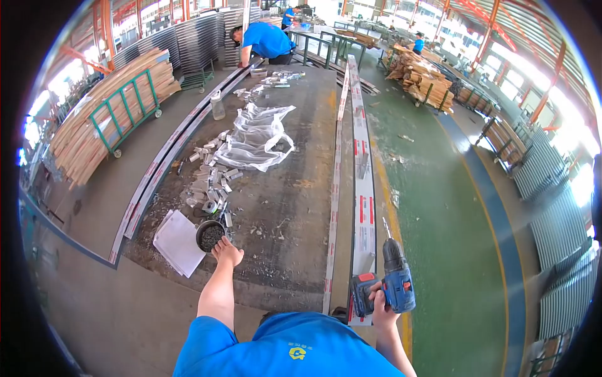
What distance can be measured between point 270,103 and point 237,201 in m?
0.99

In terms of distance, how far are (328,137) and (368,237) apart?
0.86 m

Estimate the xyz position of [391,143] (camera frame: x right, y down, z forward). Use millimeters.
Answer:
(1218, -833, 2798)

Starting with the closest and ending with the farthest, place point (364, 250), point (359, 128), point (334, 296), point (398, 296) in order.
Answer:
point (398, 296), point (364, 250), point (359, 128), point (334, 296)

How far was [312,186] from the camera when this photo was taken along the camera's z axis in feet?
3.34

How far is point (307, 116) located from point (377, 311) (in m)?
1.35

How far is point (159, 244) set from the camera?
28.70 inches

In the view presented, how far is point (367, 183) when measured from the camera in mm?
712

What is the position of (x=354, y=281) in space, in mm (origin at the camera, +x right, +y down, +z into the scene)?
(107, 230, 477)

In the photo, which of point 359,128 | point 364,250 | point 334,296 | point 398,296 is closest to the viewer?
point 398,296

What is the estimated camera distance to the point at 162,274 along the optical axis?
661 mm

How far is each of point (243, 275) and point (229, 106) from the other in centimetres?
140.1

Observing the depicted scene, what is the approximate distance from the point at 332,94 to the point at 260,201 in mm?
1350

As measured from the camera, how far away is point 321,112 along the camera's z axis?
1.43 meters

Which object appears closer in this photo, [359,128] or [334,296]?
[359,128]

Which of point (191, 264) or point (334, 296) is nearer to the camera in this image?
point (191, 264)

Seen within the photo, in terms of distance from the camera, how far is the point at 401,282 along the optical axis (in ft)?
0.98

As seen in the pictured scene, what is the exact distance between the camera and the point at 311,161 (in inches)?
43.87

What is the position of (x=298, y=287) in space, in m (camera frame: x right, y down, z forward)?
(-0.067, 0.373, 0.731)

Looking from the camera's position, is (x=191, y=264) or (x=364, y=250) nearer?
(x=364, y=250)

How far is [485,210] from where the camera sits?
2.71 m

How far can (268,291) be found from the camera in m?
0.71

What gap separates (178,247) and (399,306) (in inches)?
37.08
